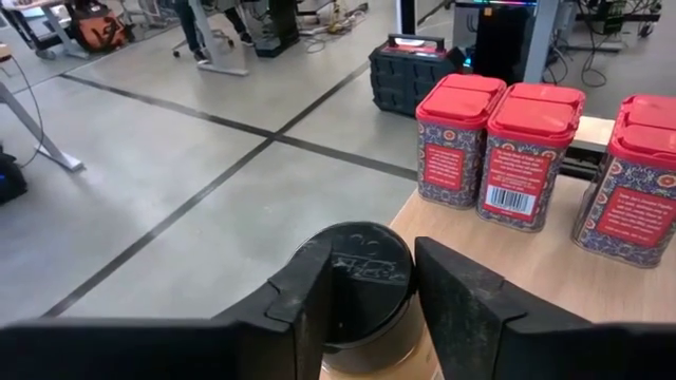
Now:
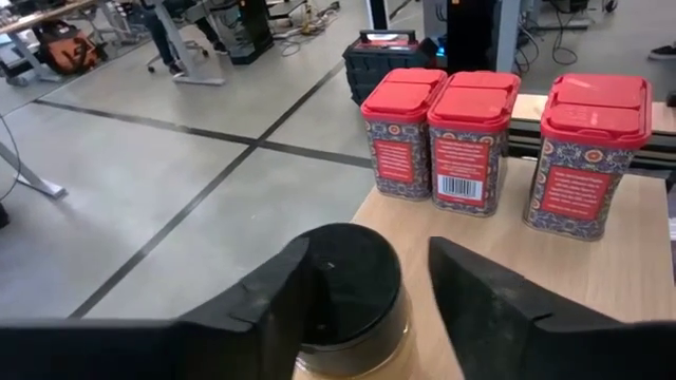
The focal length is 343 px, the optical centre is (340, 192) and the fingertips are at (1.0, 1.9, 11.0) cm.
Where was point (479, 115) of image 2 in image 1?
[543, 128]
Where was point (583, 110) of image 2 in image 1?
[659, 132]
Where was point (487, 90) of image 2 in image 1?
[551, 103]
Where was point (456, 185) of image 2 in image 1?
[507, 197]
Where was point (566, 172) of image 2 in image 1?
[632, 195]
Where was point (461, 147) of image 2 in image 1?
[519, 159]
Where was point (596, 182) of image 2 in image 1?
[664, 208]
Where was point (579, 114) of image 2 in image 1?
[655, 136]
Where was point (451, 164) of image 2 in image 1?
[505, 175]
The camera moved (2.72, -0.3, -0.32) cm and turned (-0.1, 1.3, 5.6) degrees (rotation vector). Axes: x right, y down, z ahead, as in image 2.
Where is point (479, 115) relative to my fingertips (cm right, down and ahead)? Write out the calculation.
In image 1: (543, 128)
Lens distortion: small
Corrected for the turn = (543, 128) rotated by (0.1, -1.3, -5.6) degrees = (526, 109)
Parallax in x = 526 - 479 = 47 px
Pixels from centre = 526 - 340 = 186 px
Depth = (focal length × move right - pixels from centre × move ahead) / parallax = (343 × 2.72 - 186 × (-0.32)) / 47 = (932.96 - (-59.52)) / 47 = 992.48 / 47 = 21.1 cm
Right of the camera = (x - centre x) × depth / focal length = (479 - 340) × 21.1 / 343 = 8.6 cm
Down from the camera = (y - centre y) × depth / focal length = (115 - 192) × 21.1 / 343 = -4.7 cm
From the fingertips = (right, down, depth) - fingertips = (8.6, -4.7, 21.1) - (1.0, 1.9, 11.0) = (7.6, -6.6, 10.1) cm
Would the fingertips close on that exact spot? no
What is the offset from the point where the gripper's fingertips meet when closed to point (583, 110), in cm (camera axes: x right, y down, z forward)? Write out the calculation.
In image 1: (659, 132)
Lens distortion: small
Corrected for the turn = (659, 132) rotated by (0.1, -1.3, -5.6) degrees = (638, 103)
Parallax in x = 638 - 583 = 55 px
Pixels from centre = 638 - 340 = 298 px
Depth = (focal length × move right - pixels from centre × move ahead) / parallax = (343 × 2.72 - 298 × (-0.32)) / 55 = (932.96 - (-95.36)) / 55 = 1028.32 / 55 = 18.7 cm
Right of the camera ≈ 13.5 cm
Down from the camera ≈ -4.6 cm
From the fingertips = (right, down, depth) - fingertips = (13.5, -4.6, 18.7) - (1.0, 1.9, 11.0) = (12.5, -6.5, 7.7) cm
Would the fingertips close on that exact spot? no
